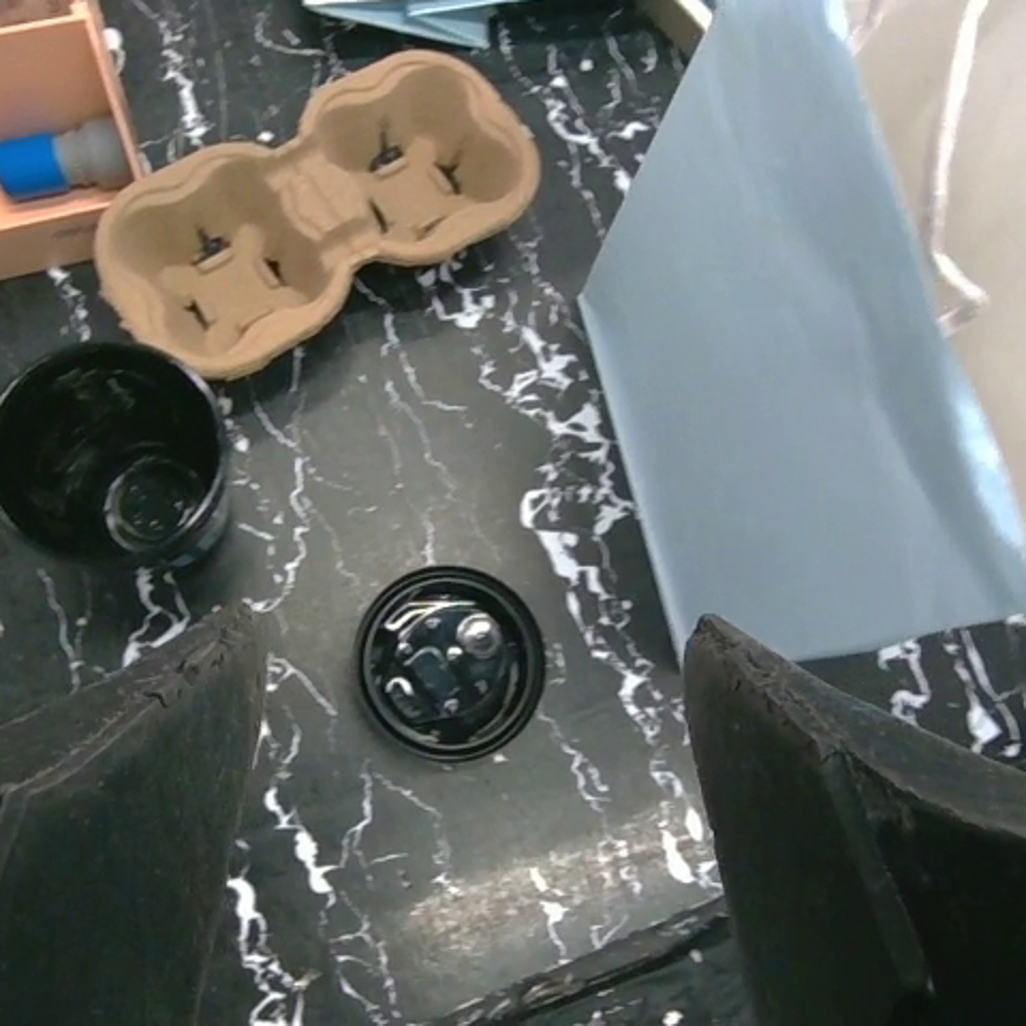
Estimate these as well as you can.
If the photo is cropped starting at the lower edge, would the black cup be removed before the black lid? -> No.
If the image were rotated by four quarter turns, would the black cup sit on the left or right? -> Left.
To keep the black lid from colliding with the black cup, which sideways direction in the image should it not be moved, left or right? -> Left.
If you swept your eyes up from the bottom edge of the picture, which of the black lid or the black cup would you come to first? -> The black lid.
